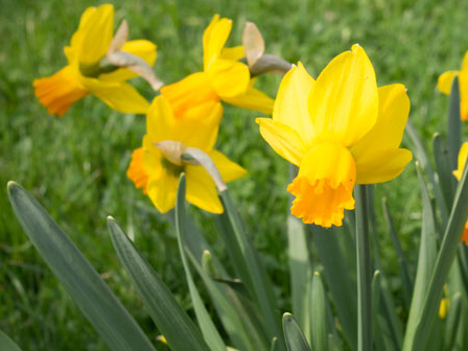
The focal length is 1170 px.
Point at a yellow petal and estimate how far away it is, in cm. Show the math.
Position in the image: (345, 97)
Opposite edges: (337, 140), (355, 44)
Apparent span = sqrt((355 - 337)^2 + (140 - 44)^2) = 98 px
Physical span: about 3.8 cm
Depth = focal length * physical span / apparent span = 1170 * 3.8 / 98 = 45.4 cm
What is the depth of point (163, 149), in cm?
52.0
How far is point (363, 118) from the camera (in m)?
0.453
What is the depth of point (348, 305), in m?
0.584
